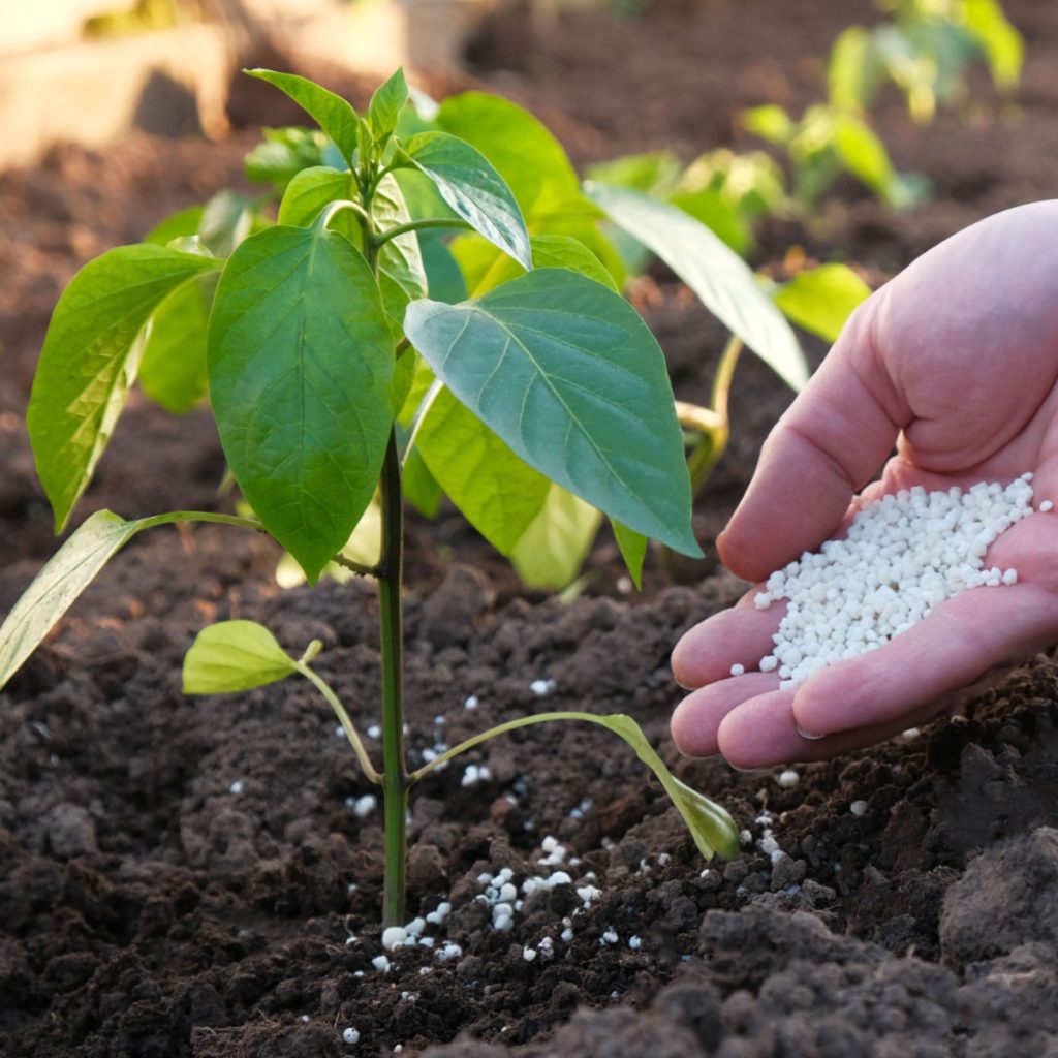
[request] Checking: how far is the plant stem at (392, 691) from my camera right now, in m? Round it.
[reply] ~0.50 m
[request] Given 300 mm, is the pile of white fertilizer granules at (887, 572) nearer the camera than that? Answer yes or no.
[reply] no
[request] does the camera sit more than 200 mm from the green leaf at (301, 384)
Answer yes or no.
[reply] yes
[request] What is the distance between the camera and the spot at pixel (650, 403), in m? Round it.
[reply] ~0.43 m
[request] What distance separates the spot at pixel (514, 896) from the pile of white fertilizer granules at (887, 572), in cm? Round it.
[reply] ~12 cm
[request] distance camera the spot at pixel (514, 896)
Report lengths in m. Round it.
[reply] ~0.52 m
